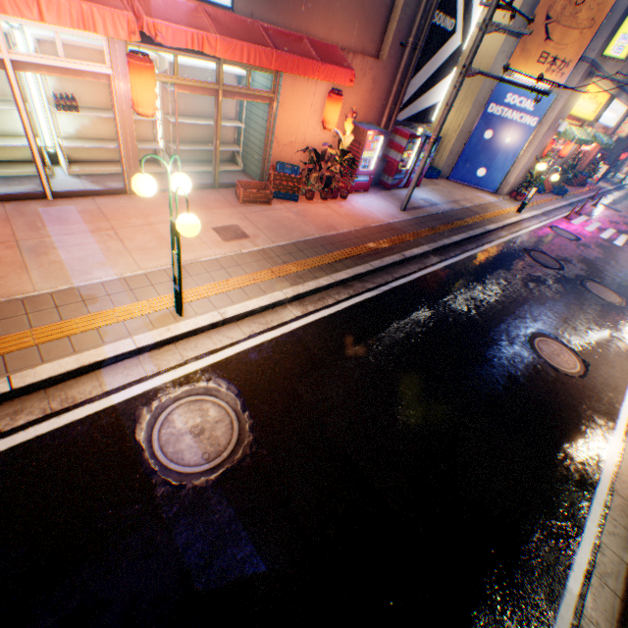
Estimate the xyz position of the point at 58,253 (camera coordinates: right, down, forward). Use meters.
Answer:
(-4.53, -1.07, 5.56)

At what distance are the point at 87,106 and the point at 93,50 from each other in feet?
3.75

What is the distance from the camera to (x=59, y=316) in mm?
4617

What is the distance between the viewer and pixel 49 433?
145 inches

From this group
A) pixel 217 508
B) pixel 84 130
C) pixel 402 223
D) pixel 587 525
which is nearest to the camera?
pixel 217 508

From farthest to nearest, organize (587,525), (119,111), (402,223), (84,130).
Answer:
(402,223) → (84,130) → (119,111) → (587,525)

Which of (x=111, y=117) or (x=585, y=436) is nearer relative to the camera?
(x=585, y=436)

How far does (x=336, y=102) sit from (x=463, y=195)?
29.6 feet

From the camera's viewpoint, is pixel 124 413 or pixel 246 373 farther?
pixel 246 373

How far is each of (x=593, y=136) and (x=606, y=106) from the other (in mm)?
1648

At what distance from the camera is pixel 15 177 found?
22.9 feet

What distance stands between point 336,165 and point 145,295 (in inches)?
258

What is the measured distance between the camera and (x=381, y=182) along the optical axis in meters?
12.7

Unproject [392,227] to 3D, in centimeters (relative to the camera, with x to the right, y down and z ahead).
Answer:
(254, -279, 1008)

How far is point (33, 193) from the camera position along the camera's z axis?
6.48 m

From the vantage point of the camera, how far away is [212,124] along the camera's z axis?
352 inches

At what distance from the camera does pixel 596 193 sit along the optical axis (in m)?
23.2

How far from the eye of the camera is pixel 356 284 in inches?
296

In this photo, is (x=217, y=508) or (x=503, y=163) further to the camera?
(x=503, y=163)

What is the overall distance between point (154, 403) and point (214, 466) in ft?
3.94

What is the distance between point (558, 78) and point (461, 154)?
428 cm

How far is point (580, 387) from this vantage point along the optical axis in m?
6.73

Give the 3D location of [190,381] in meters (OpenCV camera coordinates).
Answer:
(-1.80, 0.99, 4.60)
